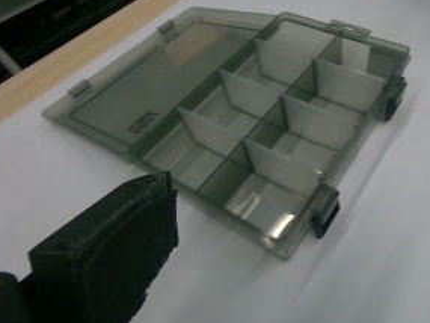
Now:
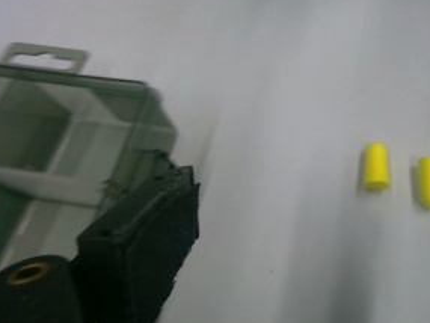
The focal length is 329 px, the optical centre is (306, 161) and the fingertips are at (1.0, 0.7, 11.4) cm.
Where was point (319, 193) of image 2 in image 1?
out of view
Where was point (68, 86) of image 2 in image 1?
[359, 43]
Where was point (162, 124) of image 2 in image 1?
[401, 76]
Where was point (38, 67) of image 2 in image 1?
[346, 32]
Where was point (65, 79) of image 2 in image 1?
[361, 38]
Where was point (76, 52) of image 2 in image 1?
[364, 29]
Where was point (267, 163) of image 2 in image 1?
out of view
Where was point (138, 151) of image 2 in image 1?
[386, 89]
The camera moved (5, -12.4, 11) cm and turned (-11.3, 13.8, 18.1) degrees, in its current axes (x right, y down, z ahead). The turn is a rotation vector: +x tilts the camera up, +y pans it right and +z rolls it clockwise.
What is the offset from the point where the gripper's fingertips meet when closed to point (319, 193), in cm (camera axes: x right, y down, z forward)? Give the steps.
In image 1: out of view, so can't triangulate
Depth: about 17.1 cm
Right of the camera = (x - centre x) * depth / focal length = (319 - 306) * 17.1 / 329 = 0.7 cm
Down from the camera = (y - centre y) * depth / focal length = (193 - 161) * 17.1 / 329 = 1.7 cm
Offset = (right, down, depth) - fingertips = (0.7, 1.7, 17.1) - (1.0, 0.7, 11.4) = (-0.3, 1.0, 5.7) cm
Is that point where the fingertips would close? no
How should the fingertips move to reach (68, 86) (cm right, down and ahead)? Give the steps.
In image 1: (359, 43)
Lens distortion: small
Corrected for the turn = (359, 43) rotated by (11.3, -13.8, -18.1) degrees = (227, -36)
Shift in x = 227 - 68 = 159 px
Pixels from centre = 227 - 306 = -79 px
Depth = (focal length * move right - pixels from centre * move ahead) / shift = (329 * 5 - (-79) * 11) / 159 = (1645 - (-869)) / 159 = 2514 / 159 = 15.8 cm
Right of the camera: about -11.6 cm
Down from the camera: about -3.6 cm
Offset = (right, down, depth) - fingertips = (-11.6, -3.6, 15.8) - (1.0, 0.7, 11.4) = (-12.6, -4.3, 4.4) cm
Is that point where the fingertips would close? no
